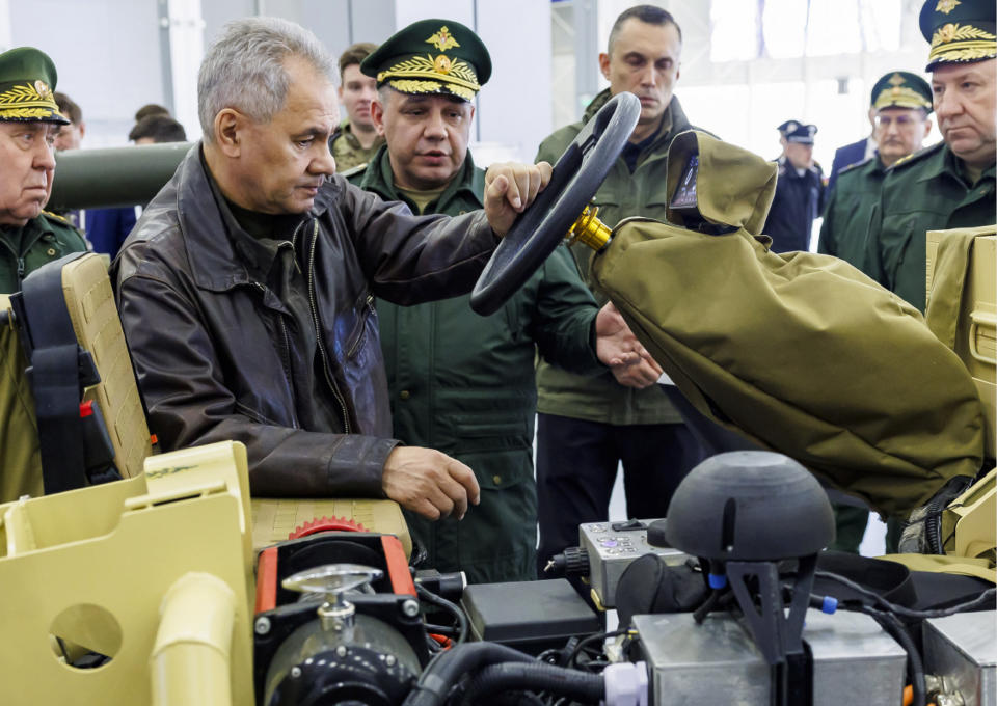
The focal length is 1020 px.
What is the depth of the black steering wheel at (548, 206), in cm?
120.4
